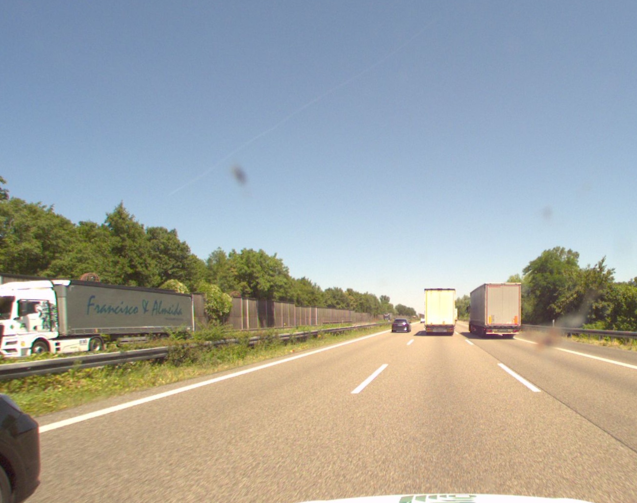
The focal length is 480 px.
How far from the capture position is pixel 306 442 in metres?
5.80

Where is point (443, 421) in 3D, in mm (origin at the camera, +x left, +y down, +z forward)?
(-1782, 2421, 6452)

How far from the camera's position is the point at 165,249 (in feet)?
197

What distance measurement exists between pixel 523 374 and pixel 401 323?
3528cm

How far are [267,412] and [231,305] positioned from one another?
5730 cm

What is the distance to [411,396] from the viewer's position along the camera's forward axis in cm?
869

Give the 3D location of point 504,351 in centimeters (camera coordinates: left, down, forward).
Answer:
(-799, 422, 1910)

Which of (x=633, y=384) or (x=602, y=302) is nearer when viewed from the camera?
(x=633, y=384)

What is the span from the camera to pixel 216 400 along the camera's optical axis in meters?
9.44

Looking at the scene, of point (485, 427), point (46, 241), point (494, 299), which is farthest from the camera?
point (46, 241)

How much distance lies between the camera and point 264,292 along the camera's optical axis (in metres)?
81.7

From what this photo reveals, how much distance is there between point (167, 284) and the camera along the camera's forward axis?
5611cm

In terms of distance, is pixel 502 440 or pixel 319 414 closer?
pixel 502 440

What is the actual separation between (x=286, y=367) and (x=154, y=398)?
5570mm

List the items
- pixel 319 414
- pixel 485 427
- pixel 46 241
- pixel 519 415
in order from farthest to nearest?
pixel 46 241 → pixel 319 414 → pixel 519 415 → pixel 485 427

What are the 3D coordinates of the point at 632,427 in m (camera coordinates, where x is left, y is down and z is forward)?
(-4.12, 2.27, 5.35)

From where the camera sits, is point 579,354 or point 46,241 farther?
point 46,241

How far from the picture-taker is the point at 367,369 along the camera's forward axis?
14045 mm

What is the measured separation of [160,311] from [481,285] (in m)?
23.6

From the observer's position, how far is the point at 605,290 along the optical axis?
111ft

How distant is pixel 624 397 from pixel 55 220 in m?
49.0

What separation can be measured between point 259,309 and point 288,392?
71476 mm

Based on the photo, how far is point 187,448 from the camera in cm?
594
